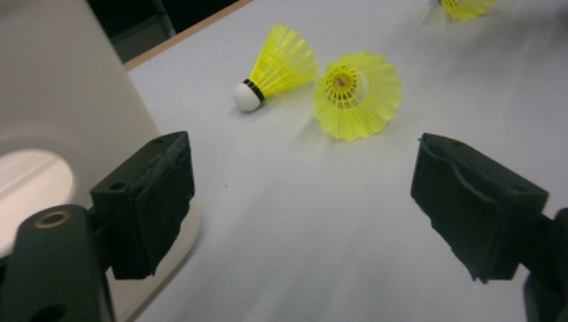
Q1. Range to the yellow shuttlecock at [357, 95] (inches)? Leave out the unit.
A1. 8.9

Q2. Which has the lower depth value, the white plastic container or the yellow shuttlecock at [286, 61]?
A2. white plastic container

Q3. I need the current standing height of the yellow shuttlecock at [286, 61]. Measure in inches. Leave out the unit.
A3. 2.1

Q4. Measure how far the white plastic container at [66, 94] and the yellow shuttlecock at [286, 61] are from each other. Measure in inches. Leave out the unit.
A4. 8.0

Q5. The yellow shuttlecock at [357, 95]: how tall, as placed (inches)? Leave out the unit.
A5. 1.8

